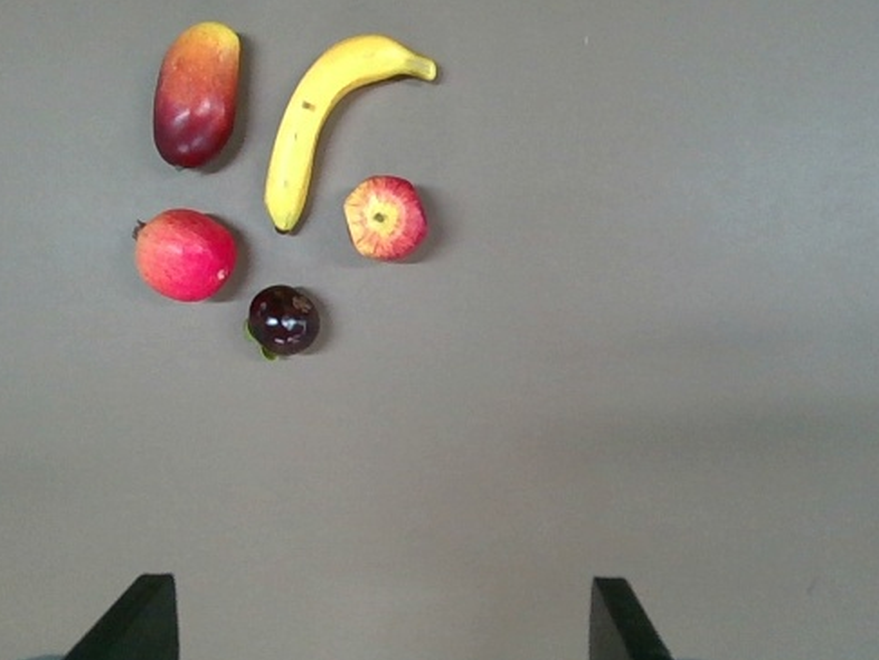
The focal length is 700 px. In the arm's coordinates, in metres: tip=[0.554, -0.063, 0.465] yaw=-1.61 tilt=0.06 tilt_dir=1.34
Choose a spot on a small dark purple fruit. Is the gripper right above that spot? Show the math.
Small dark purple fruit: pixel (283, 322)
Going straight down, the gripper lands at: (445, 376)
Gap right in the image ≈ -0.132 m
Gap up in the image ≈ 0.053 m
Image right, in the arm's axes = (cos(yaw), sin(yaw)) = (cos(-1.61), sin(-1.61)) = (-0.039, -0.999)
Image up, in the arm's axes = (-sin(yaw), cos(yaw)) = (0.999, -0.039)
Move = gap right * image right + gap up * image up = -0.132 * (-0.039, -0.999) + 0.053 * (0.999, -0.039) = (0.058, 0.130) m
Target = tip + move = (0.554, -0.063) + (0.058, 0.130) = (0.612, 0.067) m
Length of the move = sqrt(0.058^2 + 0.130^2) = 0.142 m
Lined up (within 0.02 m)? 0.142 >= 0.02, so no
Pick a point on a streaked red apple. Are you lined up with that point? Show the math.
Streaked red apple: pixel (382, 208)
Going straight down, the gripper lands at: (445, 376)
Gap right in the image ≈ -0.046 m
Gap up in the image ≈ 0.142 m
Image right, in the arm's axes = (cos(yaw), sin(yaw)) = (cos(-1.61), sin(-1.61)) = (-0.039, -0.999)
Image up, in the arm's axes = (-sin(yaw), cos(yaw)) = (0.999, -0.039)
Move = gap right * image right + gap up * image up = -0.046 * (-0.039, -0.999) + 0.142 * (0.999, -0.039) = (0.144, 0.040) m
Target = tip + move = (0.554, -0.063) + (0.144, 0.040) = (0.698, -0.023) m
Length of the move = sqrt(0.144^2 + 0.040^2) = 0.149 m
Lined up (within 0.02 m)? 0.149 >= 0.02, so no
